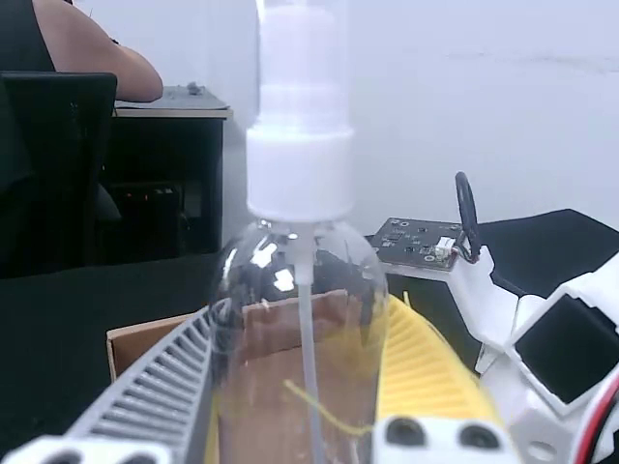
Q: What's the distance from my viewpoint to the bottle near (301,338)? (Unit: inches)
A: Maybe 3.6 inches.
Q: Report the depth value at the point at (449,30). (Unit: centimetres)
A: Looks like 89.8 centimetres.
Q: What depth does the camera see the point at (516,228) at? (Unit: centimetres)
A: The point at (516,228) sits about 61.5 centimetres away.
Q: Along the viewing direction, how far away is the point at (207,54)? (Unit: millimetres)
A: 2053 millimetres or so.
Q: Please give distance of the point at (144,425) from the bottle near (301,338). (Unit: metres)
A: It's about 0.033 metres.
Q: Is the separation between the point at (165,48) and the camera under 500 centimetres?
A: yes
